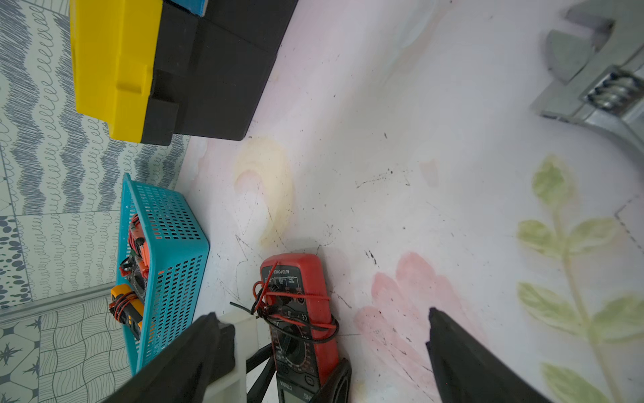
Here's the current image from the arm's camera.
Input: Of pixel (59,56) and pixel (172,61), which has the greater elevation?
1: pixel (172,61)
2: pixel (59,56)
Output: 2
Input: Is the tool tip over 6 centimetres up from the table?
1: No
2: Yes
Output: 2
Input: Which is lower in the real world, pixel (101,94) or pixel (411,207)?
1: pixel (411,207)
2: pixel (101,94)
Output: 1
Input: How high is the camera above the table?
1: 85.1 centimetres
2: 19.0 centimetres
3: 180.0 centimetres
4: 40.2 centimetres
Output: 2
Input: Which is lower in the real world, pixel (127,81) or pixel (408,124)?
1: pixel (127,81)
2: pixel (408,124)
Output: 2
